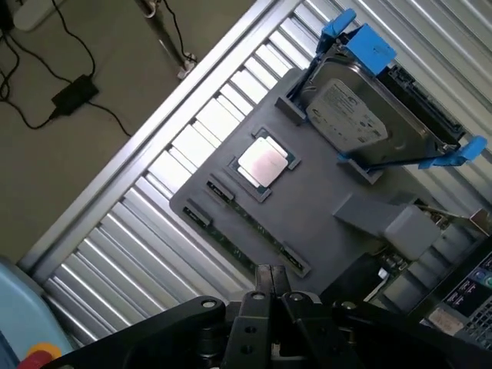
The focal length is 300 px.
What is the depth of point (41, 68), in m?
1.154
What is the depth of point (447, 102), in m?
0.335
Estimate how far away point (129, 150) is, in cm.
33.6
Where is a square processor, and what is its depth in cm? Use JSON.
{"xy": [262, 163], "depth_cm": 31.6}
